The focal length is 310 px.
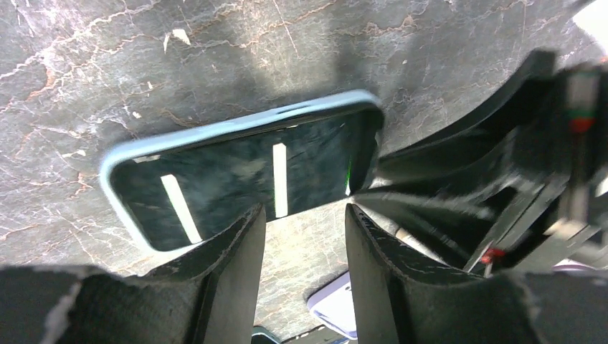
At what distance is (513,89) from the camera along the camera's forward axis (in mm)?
136

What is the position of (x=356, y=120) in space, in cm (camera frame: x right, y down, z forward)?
(2.9, -3.2, 18.7)

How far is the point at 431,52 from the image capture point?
18.6 cm

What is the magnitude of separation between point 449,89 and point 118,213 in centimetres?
21.9

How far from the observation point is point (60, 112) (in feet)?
0.426

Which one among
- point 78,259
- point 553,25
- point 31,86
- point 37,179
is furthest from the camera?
point 553,25

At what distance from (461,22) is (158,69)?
168mm

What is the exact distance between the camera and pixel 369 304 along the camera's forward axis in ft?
0.295

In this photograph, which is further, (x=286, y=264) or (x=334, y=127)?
(x=286, y=264)

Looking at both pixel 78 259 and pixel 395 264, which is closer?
pixel 395 264

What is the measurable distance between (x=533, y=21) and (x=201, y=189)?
0.238 meters

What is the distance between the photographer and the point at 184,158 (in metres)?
0.162

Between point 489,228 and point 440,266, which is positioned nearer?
point 440,266

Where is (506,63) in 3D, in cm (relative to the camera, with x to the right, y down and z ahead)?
(13.9, -7.7, 21.6)

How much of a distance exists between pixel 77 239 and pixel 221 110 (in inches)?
4.28

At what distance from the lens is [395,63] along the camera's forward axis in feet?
0.592

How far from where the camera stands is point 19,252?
16.1 centimetres

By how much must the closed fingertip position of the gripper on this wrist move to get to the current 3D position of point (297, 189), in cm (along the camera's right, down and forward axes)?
(-0.5, -0.8, 5.6)

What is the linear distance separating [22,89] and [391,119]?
18.7cm

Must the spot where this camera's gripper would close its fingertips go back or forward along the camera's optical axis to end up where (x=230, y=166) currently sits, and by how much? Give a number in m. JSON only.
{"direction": "forward", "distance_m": 0.027}

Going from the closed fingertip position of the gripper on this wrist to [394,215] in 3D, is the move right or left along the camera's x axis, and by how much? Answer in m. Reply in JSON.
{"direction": "right", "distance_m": 0.055}

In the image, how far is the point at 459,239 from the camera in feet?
0.551

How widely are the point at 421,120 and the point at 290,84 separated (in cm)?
10.5

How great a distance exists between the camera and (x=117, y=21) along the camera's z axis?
11.9 centimetres

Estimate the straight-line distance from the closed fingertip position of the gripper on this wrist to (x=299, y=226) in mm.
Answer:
90

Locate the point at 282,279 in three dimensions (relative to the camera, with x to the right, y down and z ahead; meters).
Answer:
(-0.023, 0.094, 0.272)

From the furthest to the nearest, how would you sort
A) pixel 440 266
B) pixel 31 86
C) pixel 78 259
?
pixel 78 259 > pixel 31 86 > pixel 440 266
